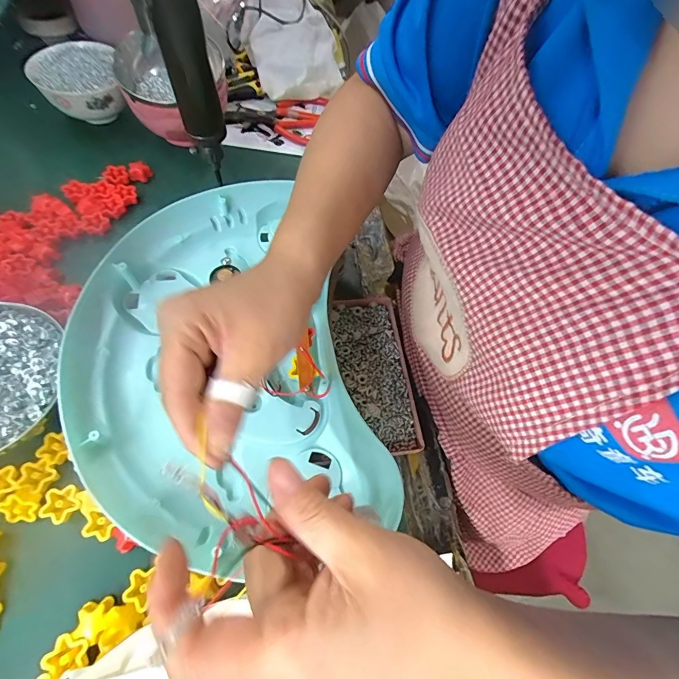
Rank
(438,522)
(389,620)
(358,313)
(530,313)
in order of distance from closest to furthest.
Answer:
(389,620)
(530,313)
(438,522)
(358,313)

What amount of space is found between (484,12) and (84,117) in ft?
1.592

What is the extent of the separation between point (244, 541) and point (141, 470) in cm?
14.3

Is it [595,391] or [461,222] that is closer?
[595,391]

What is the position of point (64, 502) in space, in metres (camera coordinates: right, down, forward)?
(-0.210, 0.125, 0.279)

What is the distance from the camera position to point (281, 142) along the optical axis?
0.505m

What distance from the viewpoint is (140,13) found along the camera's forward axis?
28.3cm

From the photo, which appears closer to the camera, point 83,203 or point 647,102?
point 647,102

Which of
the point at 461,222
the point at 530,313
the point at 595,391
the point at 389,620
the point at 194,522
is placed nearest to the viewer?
the point at 389,620

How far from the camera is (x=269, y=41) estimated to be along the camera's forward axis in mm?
561

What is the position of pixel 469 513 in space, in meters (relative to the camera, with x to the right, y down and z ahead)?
(0.123, 0.164, 0.345)

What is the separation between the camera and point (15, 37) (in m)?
0.526

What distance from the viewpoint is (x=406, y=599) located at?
0.444 feet

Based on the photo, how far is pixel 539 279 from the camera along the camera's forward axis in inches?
6.91

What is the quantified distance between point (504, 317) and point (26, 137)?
0.682 m

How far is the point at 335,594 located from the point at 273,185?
343 mm

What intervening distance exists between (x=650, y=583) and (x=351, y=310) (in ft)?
2.742

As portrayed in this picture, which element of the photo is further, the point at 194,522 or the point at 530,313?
the point at 194,522

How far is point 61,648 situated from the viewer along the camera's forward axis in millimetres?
238

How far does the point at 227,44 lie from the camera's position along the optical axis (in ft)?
1.804

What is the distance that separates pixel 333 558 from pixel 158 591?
6.4 centimetres

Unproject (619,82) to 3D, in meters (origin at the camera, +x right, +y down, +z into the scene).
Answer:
(0.110, -0.102, 0.144)

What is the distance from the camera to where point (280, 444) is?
0.281 metres
